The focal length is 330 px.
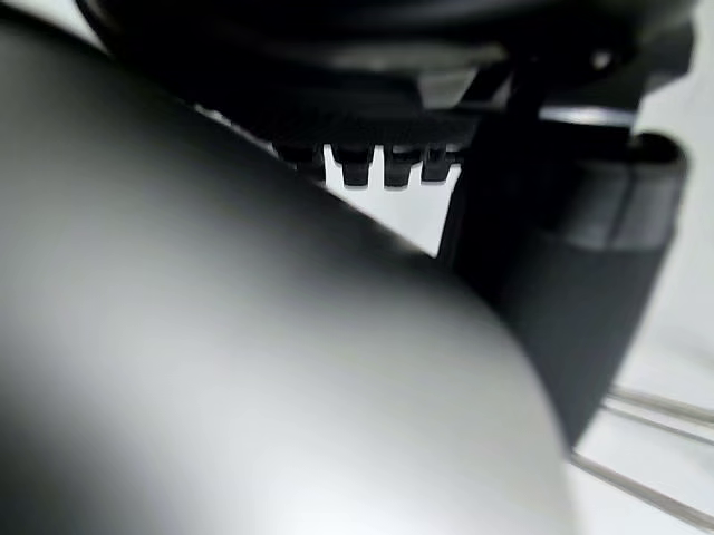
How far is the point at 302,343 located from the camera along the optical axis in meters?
0.048

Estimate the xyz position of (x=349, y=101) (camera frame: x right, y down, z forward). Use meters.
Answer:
(-0.004, -0.031, 0.056)

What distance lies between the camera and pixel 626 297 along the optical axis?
0.149ft

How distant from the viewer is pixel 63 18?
26.7 centimetres

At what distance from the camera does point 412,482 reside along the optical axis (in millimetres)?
46

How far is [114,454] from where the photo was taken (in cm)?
4.0

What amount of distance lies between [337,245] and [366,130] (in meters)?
0.025

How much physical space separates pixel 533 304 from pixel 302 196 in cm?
4.2

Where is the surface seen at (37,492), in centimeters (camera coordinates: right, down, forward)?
(-4.0, 2.5, 3.9)

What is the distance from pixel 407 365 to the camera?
2.06 inches

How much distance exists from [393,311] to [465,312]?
1.3 cm

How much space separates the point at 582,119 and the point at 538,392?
0.038m

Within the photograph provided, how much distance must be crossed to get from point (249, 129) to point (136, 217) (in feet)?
0.093

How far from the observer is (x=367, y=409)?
0.047m

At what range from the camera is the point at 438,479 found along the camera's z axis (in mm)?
47

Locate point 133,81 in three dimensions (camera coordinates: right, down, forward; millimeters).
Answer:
(-39, -33, 54)

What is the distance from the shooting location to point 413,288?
54 millimetres
